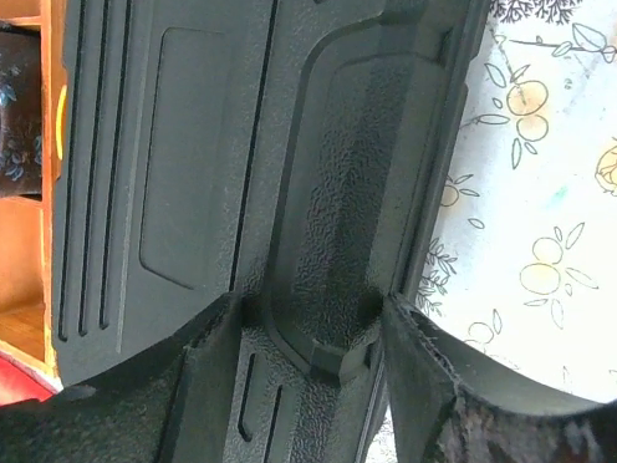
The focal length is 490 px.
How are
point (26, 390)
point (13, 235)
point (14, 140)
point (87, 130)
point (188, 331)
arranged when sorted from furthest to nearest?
point (26, 390) → point (13, 235) → point (14, 140) → point (87, 130) → point (188, 331)

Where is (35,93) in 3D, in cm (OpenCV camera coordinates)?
(-12.2, -6.1, 21.8)

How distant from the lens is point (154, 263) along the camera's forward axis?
0.539ft

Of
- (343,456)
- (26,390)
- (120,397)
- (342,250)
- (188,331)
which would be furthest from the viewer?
(26,390)

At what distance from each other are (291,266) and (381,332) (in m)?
0.032

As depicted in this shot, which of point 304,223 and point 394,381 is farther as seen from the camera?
point 304,223

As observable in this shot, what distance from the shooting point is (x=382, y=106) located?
0.122 metres

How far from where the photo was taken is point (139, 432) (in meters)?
0.060

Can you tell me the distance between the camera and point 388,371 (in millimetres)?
121

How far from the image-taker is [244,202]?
142mm

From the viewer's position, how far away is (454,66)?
13.1 centimetres

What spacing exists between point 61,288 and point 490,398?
17.2cm

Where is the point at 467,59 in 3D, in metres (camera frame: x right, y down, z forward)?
(0.044, -0.048, 0.135)

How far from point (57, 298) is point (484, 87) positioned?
177mm

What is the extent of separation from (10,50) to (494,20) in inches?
7.89

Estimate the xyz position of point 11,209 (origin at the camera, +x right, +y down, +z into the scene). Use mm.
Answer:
(-181, -13, 297)

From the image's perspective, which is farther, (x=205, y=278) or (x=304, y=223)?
(x=205, y=278)

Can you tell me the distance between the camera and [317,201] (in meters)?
0.131

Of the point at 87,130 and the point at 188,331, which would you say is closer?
the point at 188,331

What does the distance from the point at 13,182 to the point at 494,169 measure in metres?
0.206

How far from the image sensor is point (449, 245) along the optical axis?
0.588ft

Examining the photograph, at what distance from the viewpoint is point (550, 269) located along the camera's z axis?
6.37 inches

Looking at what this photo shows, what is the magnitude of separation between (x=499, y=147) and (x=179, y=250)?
11.3cm
